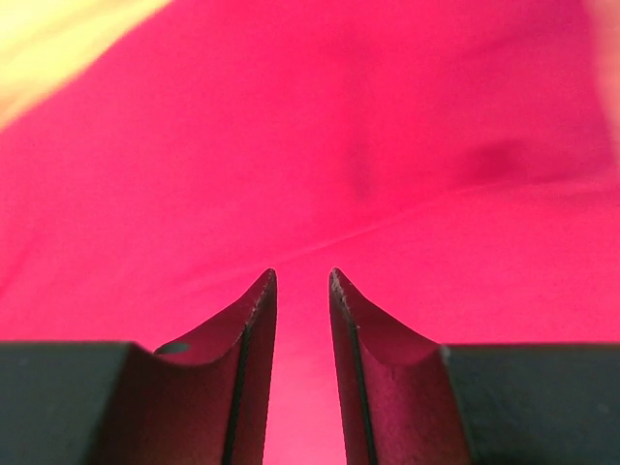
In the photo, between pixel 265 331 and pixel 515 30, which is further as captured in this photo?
pixel 515 30

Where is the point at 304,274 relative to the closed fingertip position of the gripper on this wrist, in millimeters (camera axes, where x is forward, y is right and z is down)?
(50, 1, 3)

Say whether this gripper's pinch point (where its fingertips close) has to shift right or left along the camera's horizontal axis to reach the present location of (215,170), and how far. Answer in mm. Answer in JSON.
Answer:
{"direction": "left", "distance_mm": 43}

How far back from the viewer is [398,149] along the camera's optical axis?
6.40 inches

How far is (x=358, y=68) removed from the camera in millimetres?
153

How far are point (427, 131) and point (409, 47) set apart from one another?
34 millimetres

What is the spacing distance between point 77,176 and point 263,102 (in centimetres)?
11.7

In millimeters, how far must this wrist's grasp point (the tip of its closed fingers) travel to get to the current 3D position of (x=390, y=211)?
56

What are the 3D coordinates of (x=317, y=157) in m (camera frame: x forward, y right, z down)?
(0.171, 0.005, -0.033)

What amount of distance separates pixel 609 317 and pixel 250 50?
0.203m

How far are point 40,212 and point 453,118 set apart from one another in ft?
0.758

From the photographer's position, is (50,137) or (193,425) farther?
(50,137)

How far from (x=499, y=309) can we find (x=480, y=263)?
28mm

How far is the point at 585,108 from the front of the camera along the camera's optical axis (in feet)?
0.465

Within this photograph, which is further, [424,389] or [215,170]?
[215,170]

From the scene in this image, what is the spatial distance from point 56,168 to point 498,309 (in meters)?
0.245

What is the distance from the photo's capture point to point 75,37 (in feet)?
0.577

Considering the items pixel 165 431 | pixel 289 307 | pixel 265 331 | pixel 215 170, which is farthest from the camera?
pixel 289 307

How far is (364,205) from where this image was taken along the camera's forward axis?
0.176 m

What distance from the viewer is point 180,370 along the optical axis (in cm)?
4.2

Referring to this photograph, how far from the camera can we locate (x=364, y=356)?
70 mm

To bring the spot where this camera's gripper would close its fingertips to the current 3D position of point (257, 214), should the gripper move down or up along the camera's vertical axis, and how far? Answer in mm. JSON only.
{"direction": "up", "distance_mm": 29}

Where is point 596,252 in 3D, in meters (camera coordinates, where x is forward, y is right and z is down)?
(0.162, 0.127, 0.009)

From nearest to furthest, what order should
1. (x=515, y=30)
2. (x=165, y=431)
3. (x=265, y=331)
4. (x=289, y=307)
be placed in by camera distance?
1. (x=165, y=431)
2. (x=265, y=331)
3. (x=515, y=30)
4. (x=289, y=307)

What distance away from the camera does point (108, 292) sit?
235 millimetres

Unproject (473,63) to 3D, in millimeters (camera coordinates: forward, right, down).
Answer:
(143, 65, -65)

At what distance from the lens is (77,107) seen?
0.189 metres
